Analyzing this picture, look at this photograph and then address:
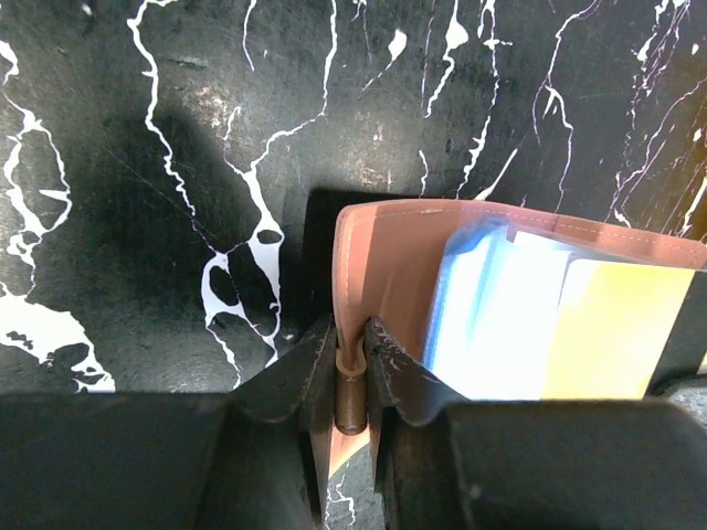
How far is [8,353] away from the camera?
0.348ft

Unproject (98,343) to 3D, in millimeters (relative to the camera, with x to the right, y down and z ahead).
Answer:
(-69, 20, 116)

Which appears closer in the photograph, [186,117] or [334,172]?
[186,117]

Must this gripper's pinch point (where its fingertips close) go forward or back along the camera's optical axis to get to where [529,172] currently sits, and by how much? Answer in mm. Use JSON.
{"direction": "forward", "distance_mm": 20}

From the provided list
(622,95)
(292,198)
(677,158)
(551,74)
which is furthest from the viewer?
(677,158)

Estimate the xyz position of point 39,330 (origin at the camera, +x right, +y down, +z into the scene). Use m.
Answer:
(-0.079, 0.016, 0.107)

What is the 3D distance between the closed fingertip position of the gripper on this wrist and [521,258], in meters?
0.068

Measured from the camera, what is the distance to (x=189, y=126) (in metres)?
0.104

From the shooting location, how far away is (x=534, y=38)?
0.468 feet

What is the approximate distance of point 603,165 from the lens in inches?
7.47

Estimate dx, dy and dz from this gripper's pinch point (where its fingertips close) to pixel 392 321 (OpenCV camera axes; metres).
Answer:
(0.015, 0.000, 0.005)

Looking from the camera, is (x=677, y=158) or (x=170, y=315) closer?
(x=170, y=315)

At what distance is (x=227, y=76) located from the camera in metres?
0.104

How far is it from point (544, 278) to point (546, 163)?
0.156 feet

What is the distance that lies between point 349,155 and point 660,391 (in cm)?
13.2

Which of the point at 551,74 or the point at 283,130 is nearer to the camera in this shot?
the point at 283,130

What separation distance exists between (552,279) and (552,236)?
0.017 metres

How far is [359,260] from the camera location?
0.135 metres

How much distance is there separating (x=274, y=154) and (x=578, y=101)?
0.123 m

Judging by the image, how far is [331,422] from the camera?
0.391ft

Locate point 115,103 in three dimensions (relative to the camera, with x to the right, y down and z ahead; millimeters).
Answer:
(-54, -37, 95)

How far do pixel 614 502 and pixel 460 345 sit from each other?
0.148m

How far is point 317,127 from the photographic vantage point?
120mm

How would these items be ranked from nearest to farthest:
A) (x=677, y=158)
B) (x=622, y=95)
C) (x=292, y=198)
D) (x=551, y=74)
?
(x=292, y=198), (x=551, y=74), (x=622, y=95), (x=677, y=158)

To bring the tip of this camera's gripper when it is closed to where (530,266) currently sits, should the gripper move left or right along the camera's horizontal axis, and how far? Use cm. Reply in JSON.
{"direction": "right", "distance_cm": 6.7}

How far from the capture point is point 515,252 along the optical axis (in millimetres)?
158
